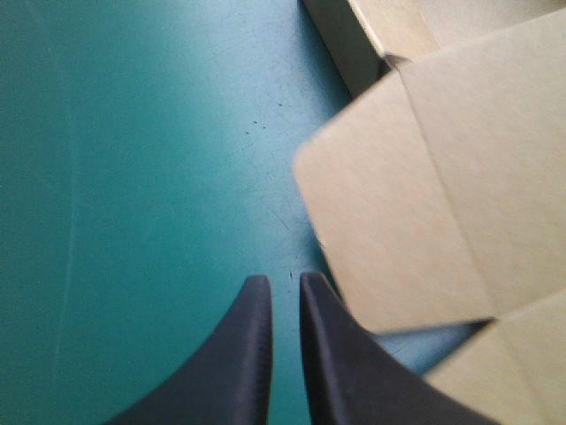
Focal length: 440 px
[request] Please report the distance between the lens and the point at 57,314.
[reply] 13.5 inches
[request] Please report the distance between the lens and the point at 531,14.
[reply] 15.7 inches
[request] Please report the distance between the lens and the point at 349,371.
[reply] 2.8 inches
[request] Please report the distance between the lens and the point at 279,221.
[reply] 14.0 inches
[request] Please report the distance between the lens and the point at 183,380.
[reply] 2.8 inches
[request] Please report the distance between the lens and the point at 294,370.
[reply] 12.6 inches
